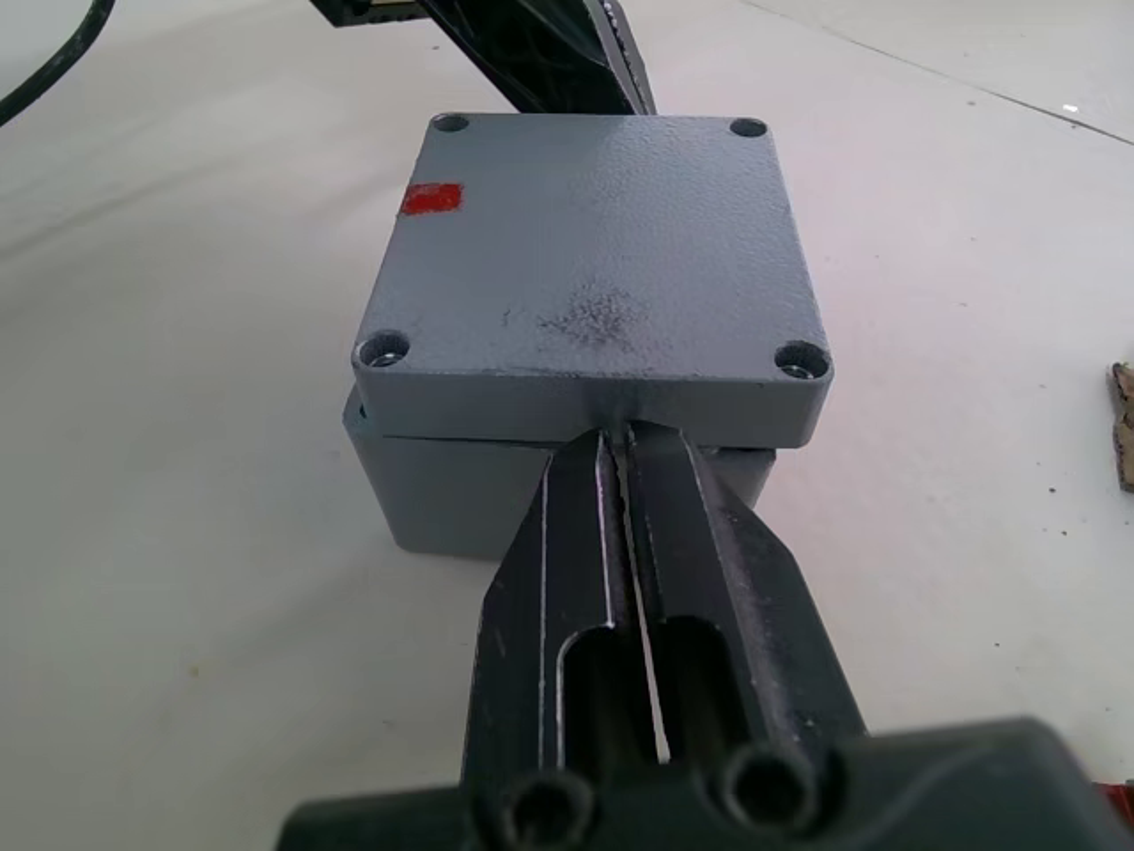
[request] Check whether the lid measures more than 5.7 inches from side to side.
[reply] no
